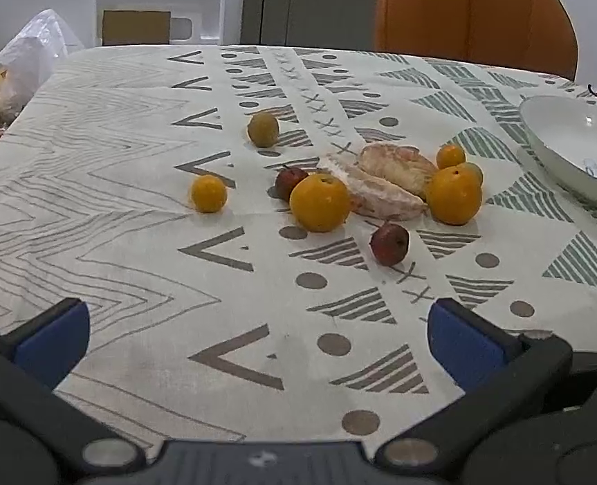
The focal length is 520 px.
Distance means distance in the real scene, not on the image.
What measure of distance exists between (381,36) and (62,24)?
1208mm

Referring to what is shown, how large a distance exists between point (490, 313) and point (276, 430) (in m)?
0.148

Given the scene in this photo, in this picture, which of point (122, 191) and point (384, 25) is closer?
point (122, 191)

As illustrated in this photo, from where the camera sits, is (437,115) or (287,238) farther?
(437,115)

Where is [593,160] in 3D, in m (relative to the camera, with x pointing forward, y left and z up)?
(0.470, -0.310, 0.077)

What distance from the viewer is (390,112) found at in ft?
1.568

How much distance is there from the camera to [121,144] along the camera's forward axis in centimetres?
38.7

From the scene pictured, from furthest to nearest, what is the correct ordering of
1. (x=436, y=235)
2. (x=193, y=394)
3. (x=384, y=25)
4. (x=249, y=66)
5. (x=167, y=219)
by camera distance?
(x=384, y=25) > (x=249, y=66) > (x=436, y=235) > (x=167, y=219) > (x=193, y=394)

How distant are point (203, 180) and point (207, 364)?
13.8 cm

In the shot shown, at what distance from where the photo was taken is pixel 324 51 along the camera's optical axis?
2.035 feet

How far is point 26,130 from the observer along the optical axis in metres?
0.390

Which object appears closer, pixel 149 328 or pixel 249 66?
pixel 149 328

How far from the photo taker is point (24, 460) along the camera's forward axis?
0.180 ft

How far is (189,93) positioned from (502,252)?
32.1cm

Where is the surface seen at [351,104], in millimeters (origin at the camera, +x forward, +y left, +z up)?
(474, -51, 129)

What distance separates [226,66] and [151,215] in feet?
0.940

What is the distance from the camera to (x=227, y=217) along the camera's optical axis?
336 mm

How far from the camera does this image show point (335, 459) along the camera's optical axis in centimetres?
6.3

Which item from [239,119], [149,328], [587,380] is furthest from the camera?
[239,119]

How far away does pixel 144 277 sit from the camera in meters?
0.279

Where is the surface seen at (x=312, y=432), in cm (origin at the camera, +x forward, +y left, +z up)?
(21.9, -0.7, -8.5)

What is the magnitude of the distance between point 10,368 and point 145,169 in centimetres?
30.0

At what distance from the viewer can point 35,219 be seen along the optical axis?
0.303 metres
